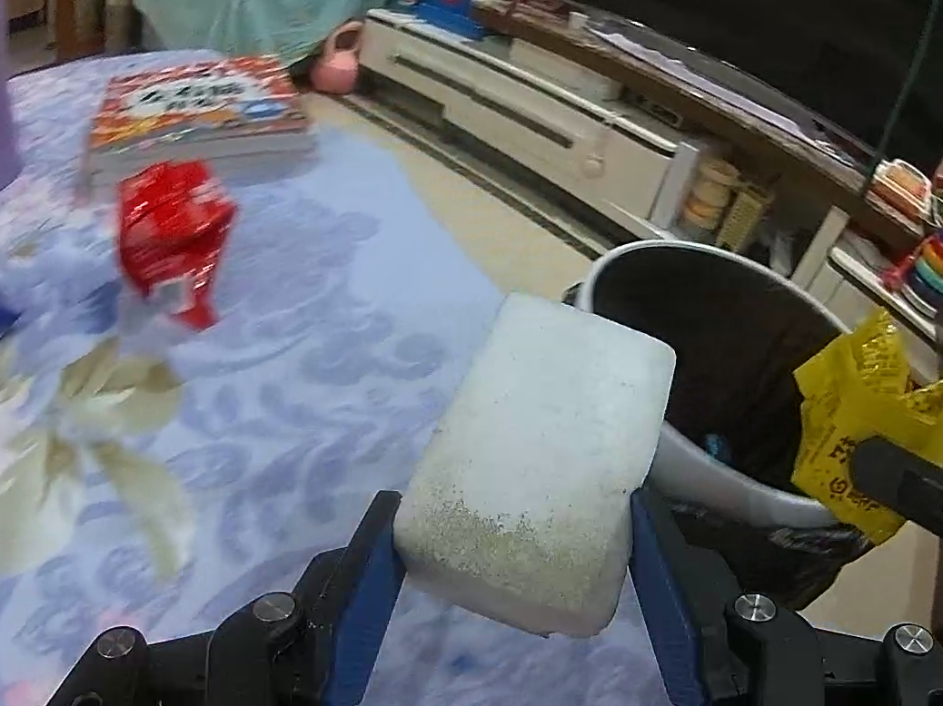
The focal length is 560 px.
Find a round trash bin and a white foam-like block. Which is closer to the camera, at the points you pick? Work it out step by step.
Round trash bin: pixel (739, 327), depth ≈ 36.6 cm
White foam-like block: pixel (511, 524), depth ≈ 10.4 cm
Comparison: 10.4 < 36.6
Closer to the camera: white foam-like block
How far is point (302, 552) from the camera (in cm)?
17.2
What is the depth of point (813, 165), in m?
0.989
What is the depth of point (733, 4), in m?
1.057
